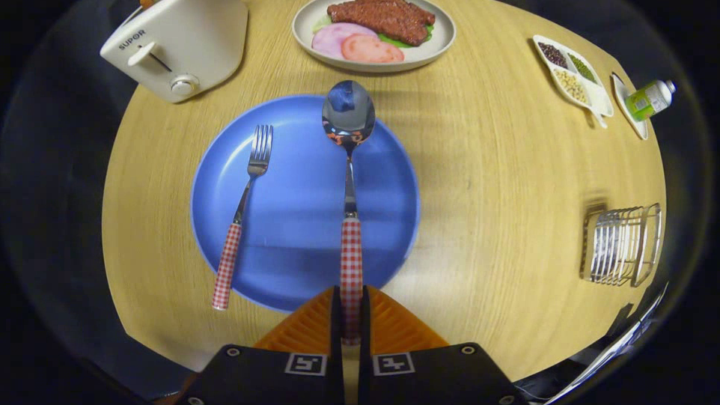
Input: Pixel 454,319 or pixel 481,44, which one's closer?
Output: pixel 454,319
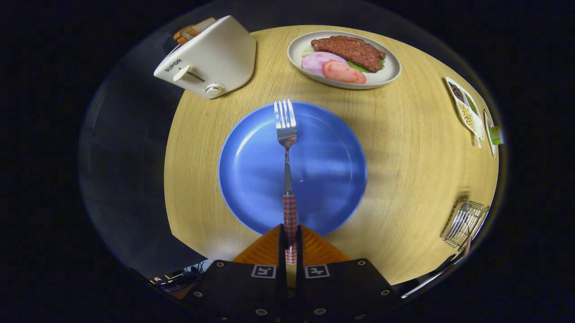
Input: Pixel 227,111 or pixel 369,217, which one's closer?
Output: pixel 369,217
